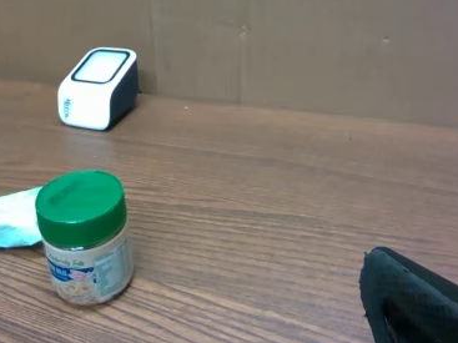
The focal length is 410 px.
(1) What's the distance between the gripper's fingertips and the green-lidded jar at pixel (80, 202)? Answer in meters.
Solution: Roughly 0.210 m.
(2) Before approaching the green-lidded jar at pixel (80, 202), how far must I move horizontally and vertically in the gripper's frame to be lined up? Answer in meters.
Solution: 0.066 m left, 0.106 m down.
